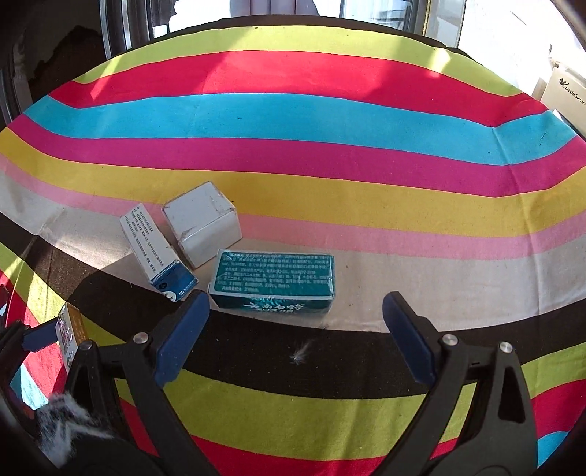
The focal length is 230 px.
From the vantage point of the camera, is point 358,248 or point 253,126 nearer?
point 358,248

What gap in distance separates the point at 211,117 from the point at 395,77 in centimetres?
22.3

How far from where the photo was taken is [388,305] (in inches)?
4.01

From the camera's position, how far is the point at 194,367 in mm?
106

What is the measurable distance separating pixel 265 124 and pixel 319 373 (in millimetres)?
228

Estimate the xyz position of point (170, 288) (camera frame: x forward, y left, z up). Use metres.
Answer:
(0.121, 0.079, -0.039)

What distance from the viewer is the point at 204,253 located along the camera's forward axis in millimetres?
145

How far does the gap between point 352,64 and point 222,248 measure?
245 millimetres

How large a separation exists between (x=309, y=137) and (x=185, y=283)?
0.174 metres

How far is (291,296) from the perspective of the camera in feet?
0.369

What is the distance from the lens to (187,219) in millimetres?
134

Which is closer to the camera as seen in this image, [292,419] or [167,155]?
[292,419]

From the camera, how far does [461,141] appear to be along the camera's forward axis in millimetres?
195

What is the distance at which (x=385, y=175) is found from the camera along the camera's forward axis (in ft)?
0.636

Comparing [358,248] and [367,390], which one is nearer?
[367,390]

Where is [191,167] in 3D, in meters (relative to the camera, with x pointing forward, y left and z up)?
(0.209, 0.109, 0.061)

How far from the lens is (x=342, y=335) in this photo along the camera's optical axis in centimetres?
12.5
